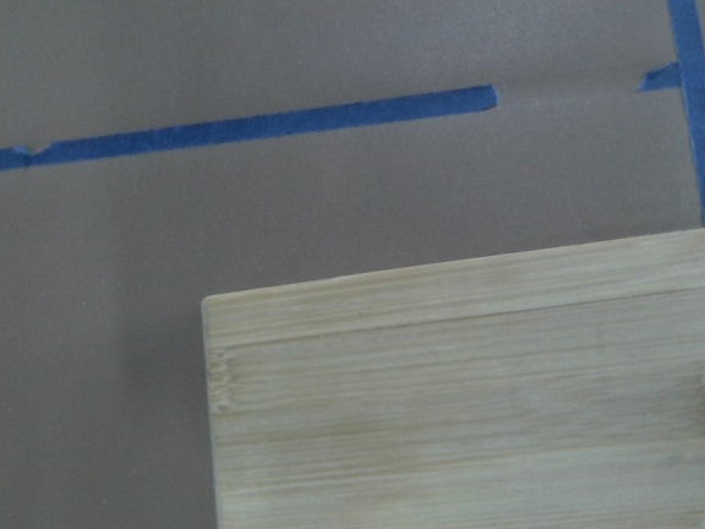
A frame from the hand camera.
Input: what is distance of pixel (100, 502) to the camera
a: 22 centimetres
b: 41 centimetres
Output: a: 22 centimetres
Input: what is distance of pixel (435, 12) to the camera
a: 22 centimetres
b: 15 centimetres
c: 33 centimetres
Output: a: 22 centimetres
Input: what is distance of pixel (290, 296) to the camera
a: 63 centimetres
b: 112 centimetres
c: 36 centimetres
d: 20 centimetres
Output: d: 20 centimetres
Input: what is distance of pixel (358, 25) to the camera
a: 23 centimetres
b: 36 centimetres
c: 15 centimetres
d: 57 centimetres
Output: a: 23 centimetres
